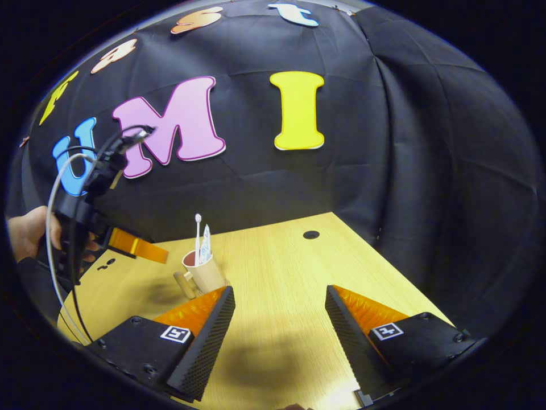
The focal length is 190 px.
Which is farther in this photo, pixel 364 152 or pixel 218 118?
pixel 364 152

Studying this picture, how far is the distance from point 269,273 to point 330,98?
0.622 metres

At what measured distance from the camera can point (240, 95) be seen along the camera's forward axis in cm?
45.1

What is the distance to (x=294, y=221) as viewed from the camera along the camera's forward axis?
69.8cm

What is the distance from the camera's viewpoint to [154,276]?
0.447 m

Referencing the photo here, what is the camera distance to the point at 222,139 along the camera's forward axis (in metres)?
0.504

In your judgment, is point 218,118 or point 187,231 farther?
point 187,231

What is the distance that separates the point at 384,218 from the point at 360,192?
0.503 ft

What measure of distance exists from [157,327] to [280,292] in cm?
34.4

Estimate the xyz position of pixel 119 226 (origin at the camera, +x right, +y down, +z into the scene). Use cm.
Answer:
(-65.8, 9.6, 57.3)

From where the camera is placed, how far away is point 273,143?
1.762 ft

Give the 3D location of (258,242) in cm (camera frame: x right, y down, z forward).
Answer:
(-4.8, 14.0, 59.4)

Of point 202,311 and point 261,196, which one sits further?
point 261,196

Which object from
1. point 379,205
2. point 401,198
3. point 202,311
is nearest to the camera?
point 202,311

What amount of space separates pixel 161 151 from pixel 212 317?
55.8 cm

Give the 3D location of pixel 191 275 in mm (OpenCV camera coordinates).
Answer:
(-190, 184, 365)

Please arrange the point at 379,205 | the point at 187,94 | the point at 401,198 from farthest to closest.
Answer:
1. the point at 379,205
2. the point at 401,198
3. the point at 187,94

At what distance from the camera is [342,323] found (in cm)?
9.0

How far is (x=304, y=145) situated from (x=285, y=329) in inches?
21.97

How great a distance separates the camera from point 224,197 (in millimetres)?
607

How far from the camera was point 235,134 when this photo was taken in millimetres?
504

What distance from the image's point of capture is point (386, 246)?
2.023 ft

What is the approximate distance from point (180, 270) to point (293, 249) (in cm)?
35.9
